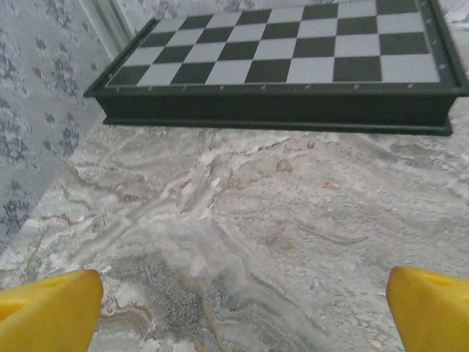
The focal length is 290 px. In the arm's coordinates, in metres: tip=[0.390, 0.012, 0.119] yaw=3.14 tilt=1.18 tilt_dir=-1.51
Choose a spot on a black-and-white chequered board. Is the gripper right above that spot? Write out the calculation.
Black-and-white chequered board: pixel (293, 66)
Spot straight below the gripper: (269, 349)
Gap right in the image: about 0.042 m
Gap up in the image: about 0.223 m
Image right, in the arm's axes = (cos(yaw), sin(yaw)) = (cos(3.14), sin(3.14)) = (-1.000, 0.002)
Image up, in the arm's axes = (-sin(yaw), cos(yaw)) = (-0.002, -1.000)
Move = gap right * image right + gap up * image up = 0.042 * (-1.000, 0.002) + 0.223 * (-0.002, -1.000) = (-0.042, -0.223) m
New position = tip + move = (0.390, 0.012) + (-0.042, -0.223) = (0.348, -0.211) m
Distance to move = sqrt((-0.042)^2 + (-0.223)^2) = 0.227 m
Lined up (within 0.02 m)? 0.227 >= 0.02, so no
